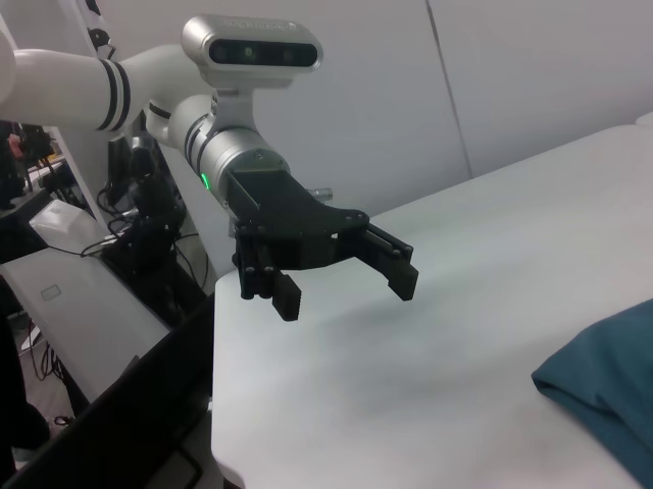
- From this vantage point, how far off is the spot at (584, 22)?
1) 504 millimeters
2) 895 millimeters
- 2
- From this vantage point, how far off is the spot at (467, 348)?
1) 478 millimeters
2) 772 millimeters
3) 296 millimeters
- 1
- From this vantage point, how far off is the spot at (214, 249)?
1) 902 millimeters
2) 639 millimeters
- 1
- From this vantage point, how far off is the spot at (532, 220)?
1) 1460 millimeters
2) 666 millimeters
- 2
